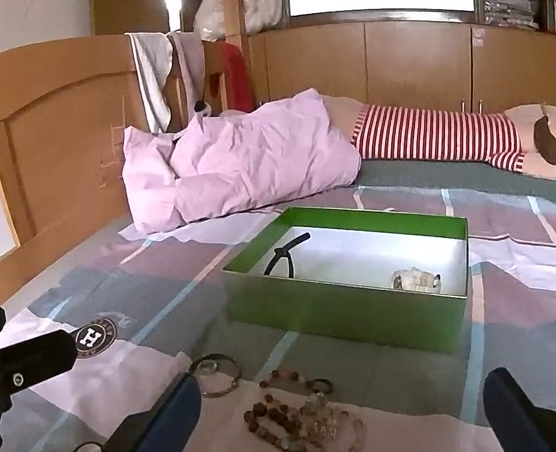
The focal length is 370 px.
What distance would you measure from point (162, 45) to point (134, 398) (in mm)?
888

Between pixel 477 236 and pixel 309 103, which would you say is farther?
pixel 309 103

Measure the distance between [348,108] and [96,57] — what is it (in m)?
0.764

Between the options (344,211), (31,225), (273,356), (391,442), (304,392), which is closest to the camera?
(391,442)

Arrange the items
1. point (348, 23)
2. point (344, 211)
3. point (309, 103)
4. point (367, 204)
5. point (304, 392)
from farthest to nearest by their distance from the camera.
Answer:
point (348, 23)
point (309, 103)
point (367, 204)
point (344, 211)
point (304, 392)

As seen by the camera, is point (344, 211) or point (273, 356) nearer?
point (273, 356)

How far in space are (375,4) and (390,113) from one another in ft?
1.661

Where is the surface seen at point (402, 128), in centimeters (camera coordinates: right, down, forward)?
(36.8, -30.8, 106.8)

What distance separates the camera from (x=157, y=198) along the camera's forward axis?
74.3 cm

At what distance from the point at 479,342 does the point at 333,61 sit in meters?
1.191

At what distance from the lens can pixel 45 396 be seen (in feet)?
1.156

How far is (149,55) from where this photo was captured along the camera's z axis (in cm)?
86.1

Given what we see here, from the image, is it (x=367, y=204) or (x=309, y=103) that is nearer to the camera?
(x=367, y=204)

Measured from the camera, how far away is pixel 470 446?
23.2cm

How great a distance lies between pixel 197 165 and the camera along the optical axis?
2.707 feet

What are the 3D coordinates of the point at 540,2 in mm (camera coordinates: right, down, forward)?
(989, -978, 1029)

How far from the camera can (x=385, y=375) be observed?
12.97 inches

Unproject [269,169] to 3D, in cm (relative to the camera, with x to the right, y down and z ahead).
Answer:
(-2.0, -12.2, 79.5)

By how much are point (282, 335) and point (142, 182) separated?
0.519 m

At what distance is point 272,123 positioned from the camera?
0.885 meters

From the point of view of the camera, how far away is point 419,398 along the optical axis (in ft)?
0.963

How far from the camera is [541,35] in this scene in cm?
95.1

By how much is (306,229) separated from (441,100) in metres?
0.928
